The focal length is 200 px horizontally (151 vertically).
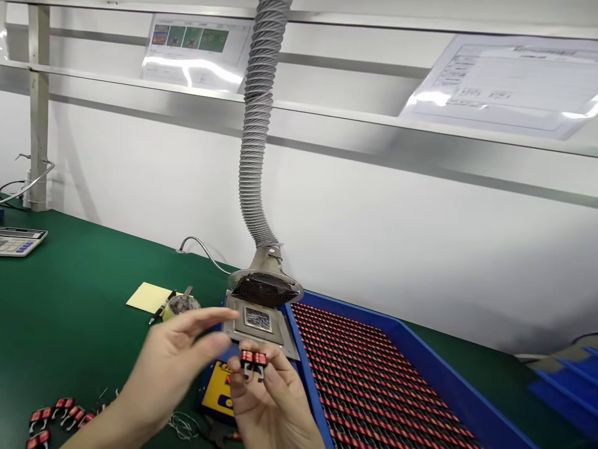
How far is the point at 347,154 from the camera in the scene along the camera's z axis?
0.740m

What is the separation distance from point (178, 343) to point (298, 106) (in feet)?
2.434

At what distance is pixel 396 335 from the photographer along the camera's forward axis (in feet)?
2.637

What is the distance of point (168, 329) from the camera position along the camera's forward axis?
0.149 m

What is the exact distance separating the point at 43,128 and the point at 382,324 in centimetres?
151.7

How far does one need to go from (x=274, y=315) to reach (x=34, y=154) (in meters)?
1.150

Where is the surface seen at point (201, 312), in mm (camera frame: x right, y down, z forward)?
(-85, 113, 170)

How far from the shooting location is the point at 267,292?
486 millimetres

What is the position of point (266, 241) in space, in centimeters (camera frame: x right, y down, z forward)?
(-9.1, 7.2, 63.7)

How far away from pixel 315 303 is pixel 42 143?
1.304 meters

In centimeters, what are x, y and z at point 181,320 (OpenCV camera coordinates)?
(-10.0, 12.2, 15.9)

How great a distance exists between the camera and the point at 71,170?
0.547 meters

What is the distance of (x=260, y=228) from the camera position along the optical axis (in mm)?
648

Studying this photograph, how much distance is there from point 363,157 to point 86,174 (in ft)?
3.528

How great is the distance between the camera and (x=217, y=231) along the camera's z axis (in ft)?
2.609

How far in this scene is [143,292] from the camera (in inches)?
15.87

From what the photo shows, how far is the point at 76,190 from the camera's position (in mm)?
587

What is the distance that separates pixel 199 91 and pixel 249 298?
0.813 metres

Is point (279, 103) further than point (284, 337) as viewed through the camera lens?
Yes
